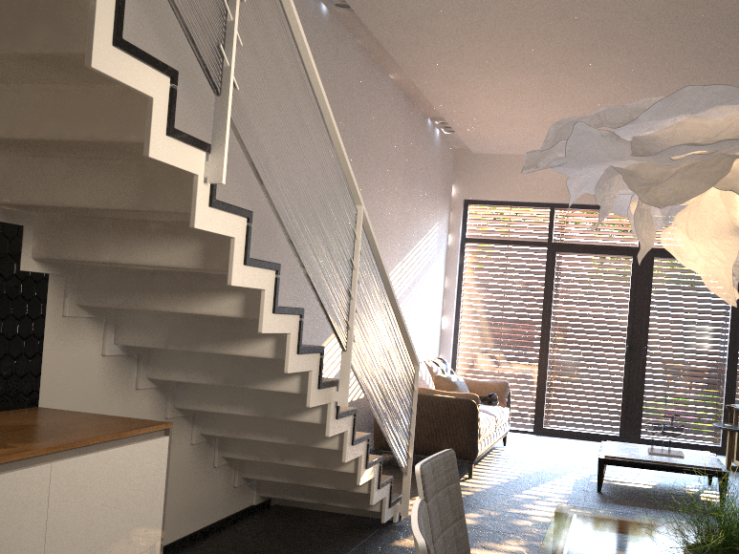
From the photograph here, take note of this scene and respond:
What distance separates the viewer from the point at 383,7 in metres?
5.77

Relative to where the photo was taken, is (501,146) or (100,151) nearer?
(100,151)

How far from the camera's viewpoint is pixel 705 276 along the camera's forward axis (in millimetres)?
2058

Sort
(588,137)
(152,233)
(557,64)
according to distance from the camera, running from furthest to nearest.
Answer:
(557,64)
(152,233)
(588,137)

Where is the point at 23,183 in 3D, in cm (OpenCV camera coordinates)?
(-120, -32, 301)

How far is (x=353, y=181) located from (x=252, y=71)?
114cm

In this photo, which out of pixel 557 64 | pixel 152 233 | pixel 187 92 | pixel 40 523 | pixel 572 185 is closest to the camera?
pixel 572 185

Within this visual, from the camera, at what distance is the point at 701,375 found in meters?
9.96

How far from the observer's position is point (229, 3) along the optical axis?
2805 millimetres

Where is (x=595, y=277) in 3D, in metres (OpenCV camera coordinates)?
(2.81, 0.01, 10.40)

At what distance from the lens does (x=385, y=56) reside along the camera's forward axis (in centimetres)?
728

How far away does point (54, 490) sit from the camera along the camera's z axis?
102 inches

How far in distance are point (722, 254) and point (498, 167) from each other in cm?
884

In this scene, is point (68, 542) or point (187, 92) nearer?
point (68, 542)

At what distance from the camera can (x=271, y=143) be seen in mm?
3158

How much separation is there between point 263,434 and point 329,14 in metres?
3.26

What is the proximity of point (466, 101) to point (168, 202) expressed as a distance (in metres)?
5.59

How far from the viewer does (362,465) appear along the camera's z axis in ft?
15.4

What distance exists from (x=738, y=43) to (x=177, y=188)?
455 centimetres

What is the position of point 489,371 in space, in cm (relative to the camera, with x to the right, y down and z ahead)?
(153, 120, 1072)

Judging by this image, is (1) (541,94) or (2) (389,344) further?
(1) (541,94)

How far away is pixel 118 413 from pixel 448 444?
3.83m

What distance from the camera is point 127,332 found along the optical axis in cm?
387
